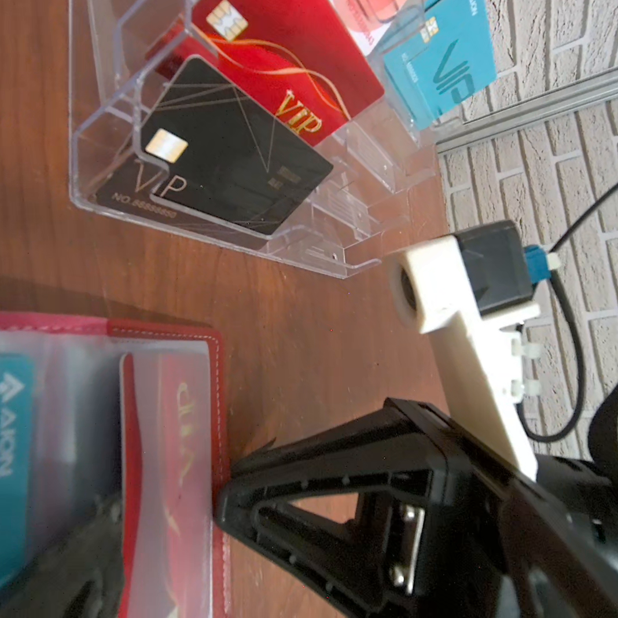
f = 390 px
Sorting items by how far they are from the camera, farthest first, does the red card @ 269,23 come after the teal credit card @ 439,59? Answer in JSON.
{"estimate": "yes"}

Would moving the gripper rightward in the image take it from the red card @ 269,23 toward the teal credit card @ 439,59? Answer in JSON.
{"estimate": "yes"}

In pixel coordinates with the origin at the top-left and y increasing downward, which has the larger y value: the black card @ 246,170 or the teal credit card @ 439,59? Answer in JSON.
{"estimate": "the black card"}

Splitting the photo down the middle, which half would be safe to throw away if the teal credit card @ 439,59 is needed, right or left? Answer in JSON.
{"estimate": "left"}

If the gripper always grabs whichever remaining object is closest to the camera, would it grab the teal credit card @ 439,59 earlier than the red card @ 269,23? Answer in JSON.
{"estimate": "no"}

